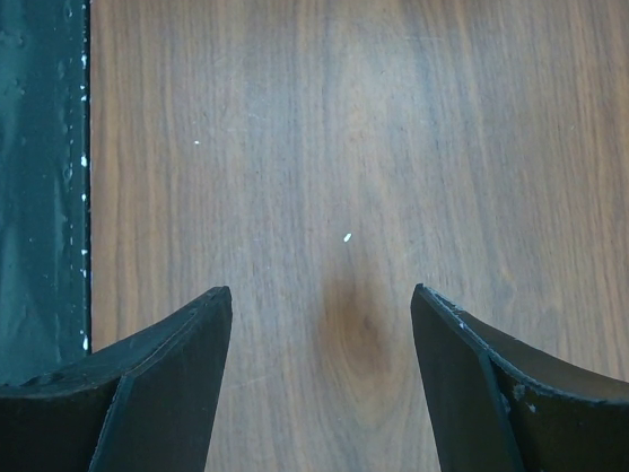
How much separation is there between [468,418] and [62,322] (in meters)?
0.262

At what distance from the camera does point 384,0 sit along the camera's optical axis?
0.911 ft

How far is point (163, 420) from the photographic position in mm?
89

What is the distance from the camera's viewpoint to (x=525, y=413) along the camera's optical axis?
0.065 metres

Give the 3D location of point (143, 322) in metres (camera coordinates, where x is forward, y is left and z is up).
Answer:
(0.273, 0.105, -0.053)

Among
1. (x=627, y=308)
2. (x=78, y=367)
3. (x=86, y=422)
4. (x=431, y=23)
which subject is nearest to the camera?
(x=86, y=422)

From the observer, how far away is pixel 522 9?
0.270 metres

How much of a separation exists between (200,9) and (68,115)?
108 millimetres

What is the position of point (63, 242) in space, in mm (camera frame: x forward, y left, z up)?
(279, 156, -4)

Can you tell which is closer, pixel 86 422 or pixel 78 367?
pixel 86 422

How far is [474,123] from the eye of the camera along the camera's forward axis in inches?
10.49

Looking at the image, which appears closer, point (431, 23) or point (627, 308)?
point (627, 308)

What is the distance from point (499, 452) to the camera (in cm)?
7.4

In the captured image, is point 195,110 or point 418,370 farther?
point 195,110

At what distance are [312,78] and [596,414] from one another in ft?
0.853

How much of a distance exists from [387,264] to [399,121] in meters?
0.087

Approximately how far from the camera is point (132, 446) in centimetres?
7.5

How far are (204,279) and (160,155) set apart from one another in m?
0.083

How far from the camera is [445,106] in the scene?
0.269 metres

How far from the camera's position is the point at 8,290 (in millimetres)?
276

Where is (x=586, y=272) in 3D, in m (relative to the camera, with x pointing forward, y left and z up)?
(0.253, -0.159, -0.021)

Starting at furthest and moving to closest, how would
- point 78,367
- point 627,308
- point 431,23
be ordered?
1. point 431,23
2. point 627,308
3. point 78,367

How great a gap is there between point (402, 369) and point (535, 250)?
4.15 inches
